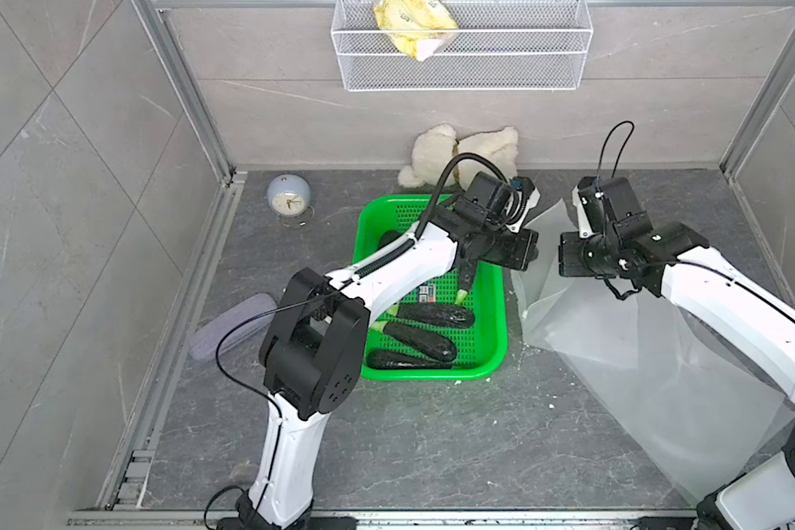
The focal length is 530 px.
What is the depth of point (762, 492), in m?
0.574
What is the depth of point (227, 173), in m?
1.248
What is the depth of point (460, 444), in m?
0.846
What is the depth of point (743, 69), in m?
1.066
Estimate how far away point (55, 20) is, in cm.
74.7
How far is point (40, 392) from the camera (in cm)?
73.0
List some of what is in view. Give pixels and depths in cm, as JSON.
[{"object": "yellow snack packet", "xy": [408, 9], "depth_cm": 88.0}, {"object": "dark eggplant bottom", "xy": [378, 359], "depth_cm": 89.6}]
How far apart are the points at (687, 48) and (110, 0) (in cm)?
103.4
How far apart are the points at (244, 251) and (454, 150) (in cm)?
48.8
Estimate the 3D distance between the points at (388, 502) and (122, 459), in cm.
45.9
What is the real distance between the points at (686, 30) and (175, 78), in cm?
99.4
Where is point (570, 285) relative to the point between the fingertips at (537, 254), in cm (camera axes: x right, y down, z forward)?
3.9, 4.2, -8.0
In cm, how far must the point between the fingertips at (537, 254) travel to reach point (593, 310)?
16.3
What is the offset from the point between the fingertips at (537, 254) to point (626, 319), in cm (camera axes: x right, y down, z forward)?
17.0, 12.2, 5.1
